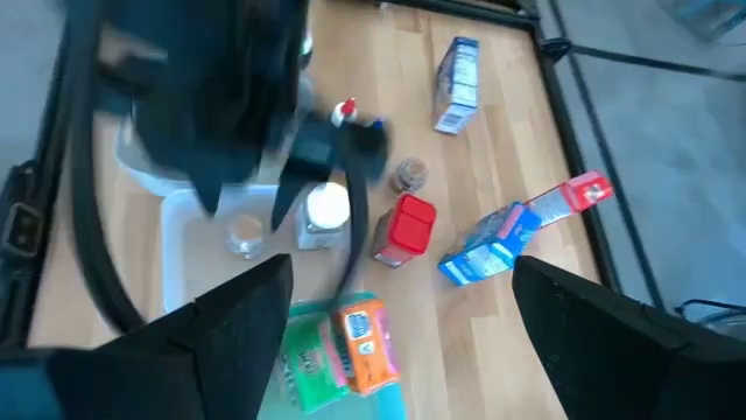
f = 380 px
### Out of the orange carton at (x=366, y=349) and the white-capped jar at (x=322, y=215), which is closer to the end effector?
The orange carton.

### In the left-right direction, how far is the blue cereal carton at (x=480, y=256) from the fingers?
Right by 10.9 cm.

### Along the gripper's pointing direction, would the blue cereal carton at (x=480, y=256) lie beyond a 10 cm advance? True or false?
True.

